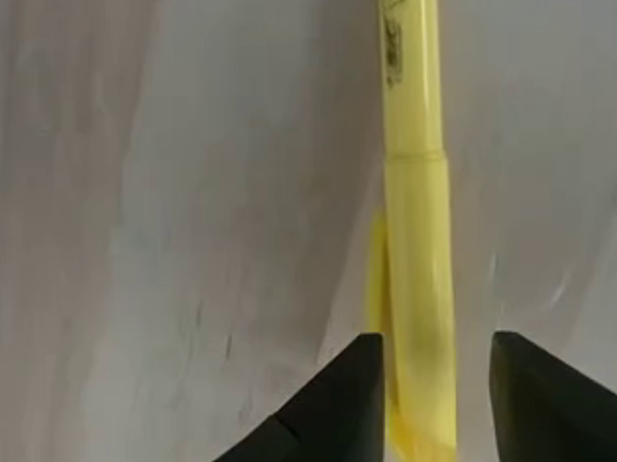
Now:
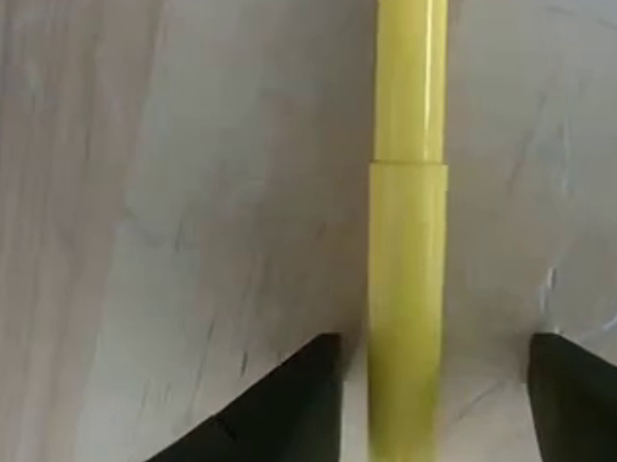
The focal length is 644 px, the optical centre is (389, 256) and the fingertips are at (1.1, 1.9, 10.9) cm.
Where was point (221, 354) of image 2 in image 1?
[207, 346]
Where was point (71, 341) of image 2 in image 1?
[74, 337]
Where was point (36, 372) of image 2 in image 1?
[44, 369]
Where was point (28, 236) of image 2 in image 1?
[33, 237]
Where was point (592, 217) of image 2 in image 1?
[533, 211]
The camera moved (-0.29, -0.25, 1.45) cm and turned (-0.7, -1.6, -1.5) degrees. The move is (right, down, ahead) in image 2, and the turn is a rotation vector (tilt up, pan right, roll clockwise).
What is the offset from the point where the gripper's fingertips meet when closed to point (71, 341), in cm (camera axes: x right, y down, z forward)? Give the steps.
Match in image 1: (74, 337)
Lens distortion: small
Without the rotation = (74, 337) rotated by (0.7, 1.6, 1.5) degrees = (95, 320)
Parallax in x = 95 − 71 = 24 px
Pixels from centre = 95 − 389 = -294 px
Depth = (focal length × move right − pixels from centre × move ahead) / parallax = (644 × (-0.29) − (-294) × 1.45) / 24 = (-186.76 − (-426.3)) / 24 = 239.54 / 24 = 10.0 cm
Right of the camera = (x − centre x) × depth / focal length = (71 − 389) × 10.0 / 644 = -4.9 cm
Down from the camera = (y − centre y) × depth / focal length = (341 − 256) × 10.0 / 644 = 1.3 cm
Offset = (right, down, depth) − fingertips = (-4.9, 1.3, 10.0) − (1.1, 1.9, 10.9) = (-6.0, -0.6, -0.9) cm
Between the fingers? no
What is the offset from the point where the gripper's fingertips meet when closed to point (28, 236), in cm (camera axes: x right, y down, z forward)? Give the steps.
Match in image 1: (33, 237)
Lens distortion: small
Without the rotation = (33, 237) rotated by (0.7, 1.6, 1.5) degrees = (57, 221)
Parallax in x = 57 − 28 = 29 px
Pixels from centre = 57 − 389 = -332 px
Depth = (focal length × move right − pixels from centre × move ahead) / parallax = (644 × (-0.29) − (-332) × 1.45) / 29 = (-186.76 − (-481.4)) / 29 = 294.64 / 29 = 10.2 cm
Right of the camera = (x − centre x) × depth / focal length = (28 − 389) × 10.2 / 644 = -5.7 cm
Down from the camera = (y − centre y) × depth / focal length = (236 − 256) × 10.2 / 644 = -0.3 cm
Offset = (right, down, depth) − fingertips = (-5.7, -0.3, 10.2) − (1.1, 1.9, 10.9) = (-6.8, -2.2, -0.7) cm
Between the fingers? no
